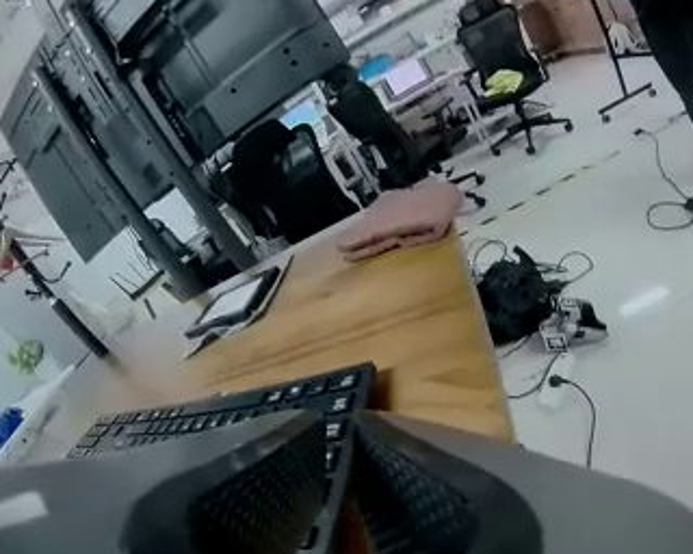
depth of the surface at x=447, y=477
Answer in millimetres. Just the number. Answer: 72
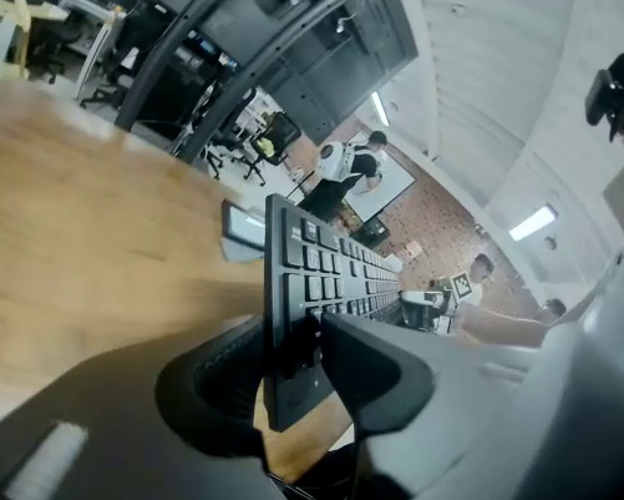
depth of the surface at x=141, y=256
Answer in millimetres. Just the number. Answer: 190
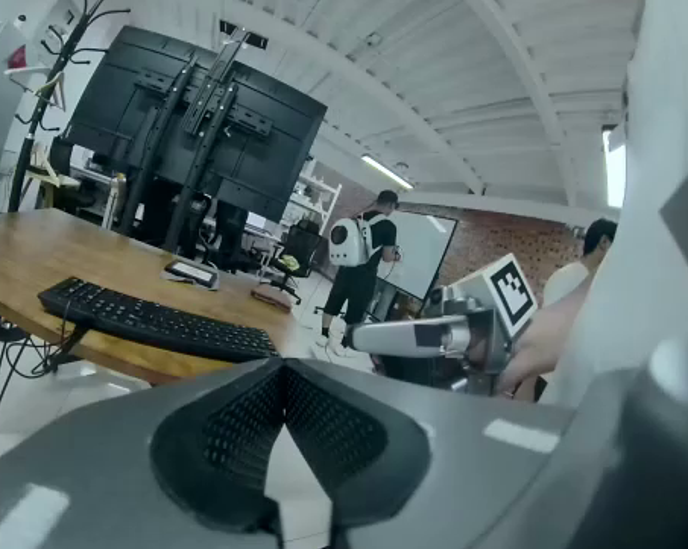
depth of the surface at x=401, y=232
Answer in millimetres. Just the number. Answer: 2767
